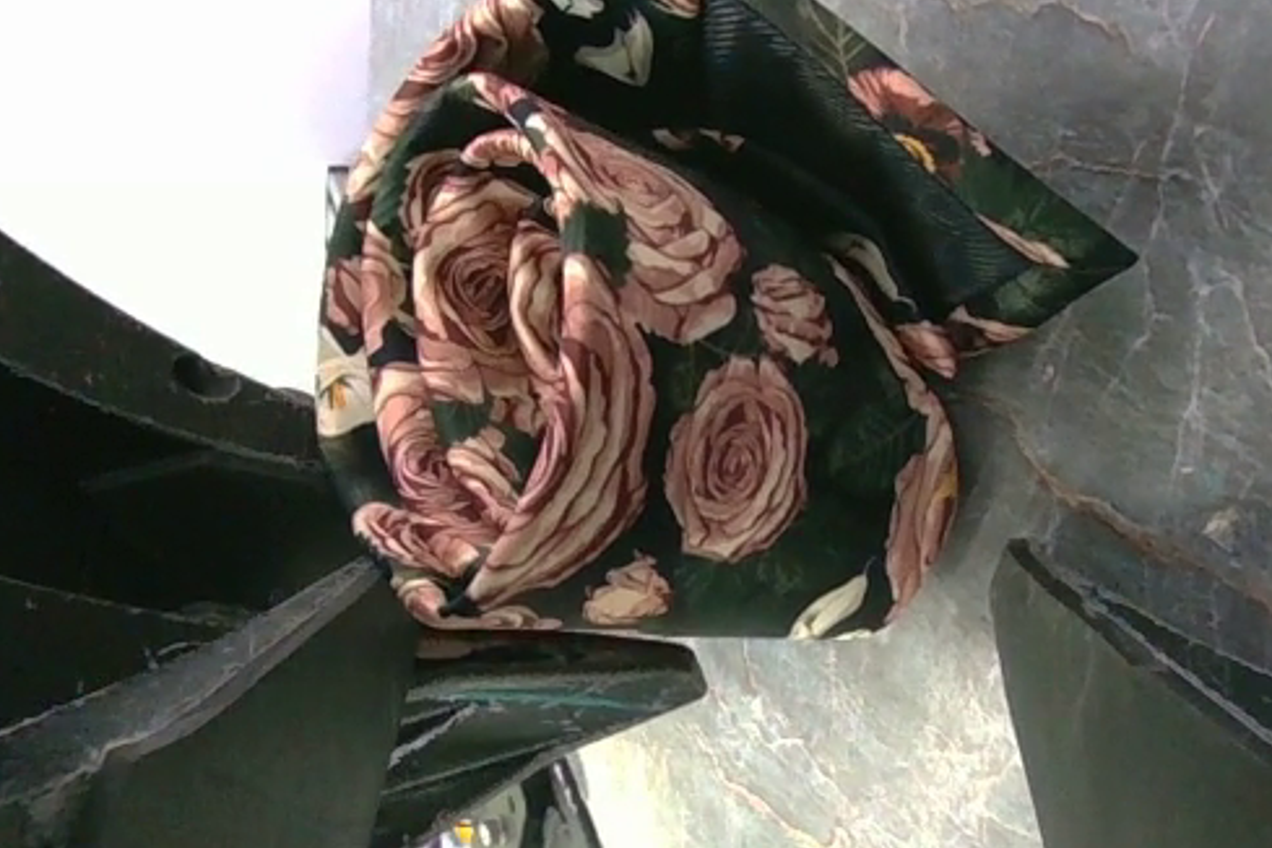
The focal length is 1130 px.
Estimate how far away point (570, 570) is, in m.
0.118
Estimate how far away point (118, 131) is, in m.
0.549
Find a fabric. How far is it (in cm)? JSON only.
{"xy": [685, 240], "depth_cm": 12.4}
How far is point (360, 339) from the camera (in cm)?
13.6
